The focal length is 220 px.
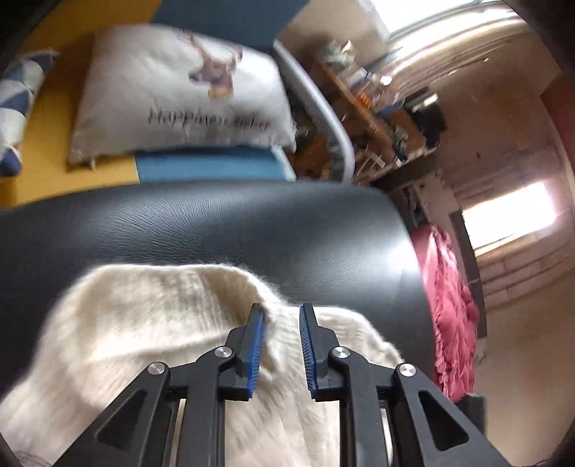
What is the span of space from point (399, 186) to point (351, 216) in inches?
99.12

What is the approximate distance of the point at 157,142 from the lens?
319 millimetres

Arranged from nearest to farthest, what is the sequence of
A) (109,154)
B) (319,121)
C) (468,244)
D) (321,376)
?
(321,376), (109,154), (319,121), (468,244)

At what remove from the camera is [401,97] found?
3.341 feet

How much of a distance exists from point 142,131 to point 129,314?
339mm

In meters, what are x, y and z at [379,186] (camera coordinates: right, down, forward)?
(1.201, -0.789, 2.478)

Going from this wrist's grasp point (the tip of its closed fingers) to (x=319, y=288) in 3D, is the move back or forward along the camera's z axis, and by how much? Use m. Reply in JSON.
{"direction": "forward", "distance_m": 0.075}

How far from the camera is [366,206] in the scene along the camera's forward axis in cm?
38.1

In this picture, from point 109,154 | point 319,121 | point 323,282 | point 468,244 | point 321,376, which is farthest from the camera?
point 468,244

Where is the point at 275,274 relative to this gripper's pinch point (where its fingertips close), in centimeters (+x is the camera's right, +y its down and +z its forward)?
(-0.5, -1.6, 4.4)

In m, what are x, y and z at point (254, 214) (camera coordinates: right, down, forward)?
(-0.023, -0.030, 0.182)

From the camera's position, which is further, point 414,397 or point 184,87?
point 184,87

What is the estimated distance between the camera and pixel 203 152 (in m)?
0.418

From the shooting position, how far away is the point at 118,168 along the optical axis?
28.0 centimetres

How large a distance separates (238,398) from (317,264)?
0.540ft

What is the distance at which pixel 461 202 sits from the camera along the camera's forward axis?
2058mm

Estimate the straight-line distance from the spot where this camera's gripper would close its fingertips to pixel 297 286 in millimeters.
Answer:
57

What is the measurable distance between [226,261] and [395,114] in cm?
211.5

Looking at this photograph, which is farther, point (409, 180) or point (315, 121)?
point (409, 180)

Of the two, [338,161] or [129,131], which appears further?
[338,161]

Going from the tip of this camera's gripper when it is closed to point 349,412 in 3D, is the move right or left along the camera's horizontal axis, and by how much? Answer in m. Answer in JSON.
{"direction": "right", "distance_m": 0.019}

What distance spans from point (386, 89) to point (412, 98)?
102.1 centimetres

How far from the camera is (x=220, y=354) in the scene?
0.241 ft

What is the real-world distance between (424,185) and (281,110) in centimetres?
252.9

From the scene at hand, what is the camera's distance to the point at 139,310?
9.4cm

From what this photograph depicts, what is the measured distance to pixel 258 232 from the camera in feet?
0.584

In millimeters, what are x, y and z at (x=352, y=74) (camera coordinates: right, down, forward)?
(328, -828, 759)
